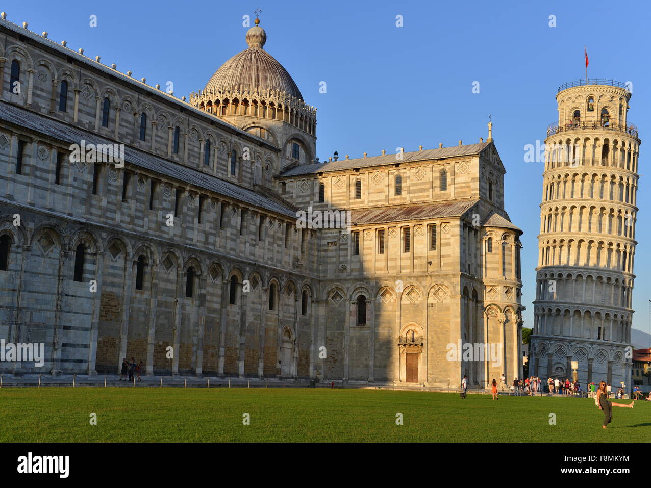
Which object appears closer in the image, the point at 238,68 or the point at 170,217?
the point at 170,217

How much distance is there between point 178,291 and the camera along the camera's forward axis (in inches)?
1878

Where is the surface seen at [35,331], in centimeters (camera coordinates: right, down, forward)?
(-1428, 433, 3834)

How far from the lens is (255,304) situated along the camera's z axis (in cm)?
5474

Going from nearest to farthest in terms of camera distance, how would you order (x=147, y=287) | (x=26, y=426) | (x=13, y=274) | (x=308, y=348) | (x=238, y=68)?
(x=26, y=426), (x=13, y=274), (x=147, y=287), (x=308, y=348), (x=238, y=68)

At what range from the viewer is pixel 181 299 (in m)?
47.9

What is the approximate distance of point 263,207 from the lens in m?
55.9

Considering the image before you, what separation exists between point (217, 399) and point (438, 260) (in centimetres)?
3196

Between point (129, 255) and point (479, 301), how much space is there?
27522 millimetres

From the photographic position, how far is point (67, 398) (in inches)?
996

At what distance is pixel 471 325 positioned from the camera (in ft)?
190

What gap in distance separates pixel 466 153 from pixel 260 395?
34085 millimetres

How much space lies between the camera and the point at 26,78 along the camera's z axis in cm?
4667

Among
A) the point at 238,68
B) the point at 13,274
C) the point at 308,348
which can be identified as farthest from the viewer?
the point at 238,68

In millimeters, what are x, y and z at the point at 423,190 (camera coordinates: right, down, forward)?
(7912, -4315, 62708)

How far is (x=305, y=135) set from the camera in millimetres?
73683

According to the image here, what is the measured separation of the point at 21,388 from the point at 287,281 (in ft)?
93.9

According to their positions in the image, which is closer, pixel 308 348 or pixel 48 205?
pixel 48 205

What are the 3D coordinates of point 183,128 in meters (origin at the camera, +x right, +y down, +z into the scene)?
(-10.77, -8.81, 59.16)

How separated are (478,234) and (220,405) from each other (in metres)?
39.1

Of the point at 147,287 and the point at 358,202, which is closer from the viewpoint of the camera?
the point at 147,287

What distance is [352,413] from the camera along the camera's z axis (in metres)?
23.8

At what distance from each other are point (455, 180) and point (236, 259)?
19470 millimetres
